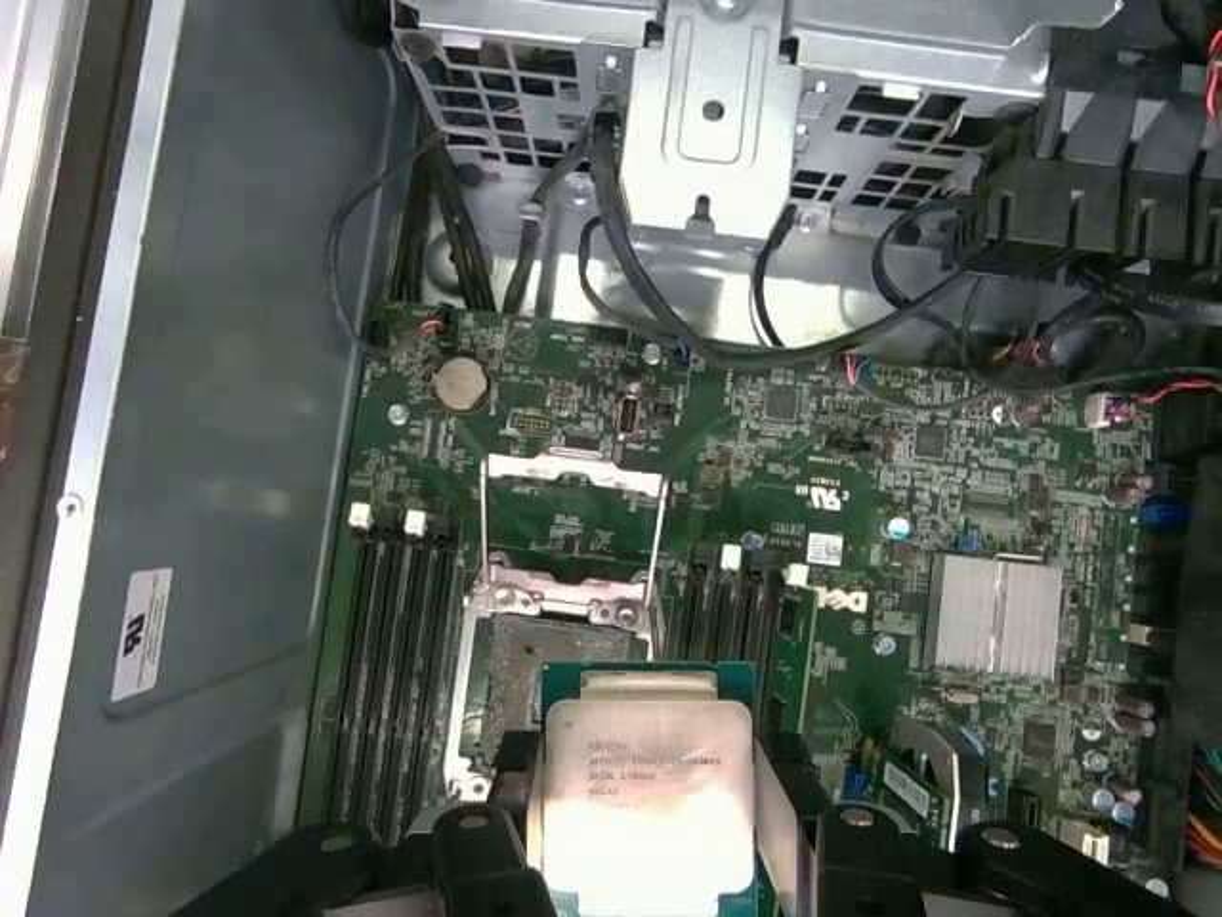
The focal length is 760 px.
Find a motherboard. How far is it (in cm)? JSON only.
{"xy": [569, 491], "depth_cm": 29.0}
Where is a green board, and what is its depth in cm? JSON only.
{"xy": [783, 463], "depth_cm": 28.9}
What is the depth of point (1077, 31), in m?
0.215
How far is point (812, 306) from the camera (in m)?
0.306
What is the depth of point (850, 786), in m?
0.275
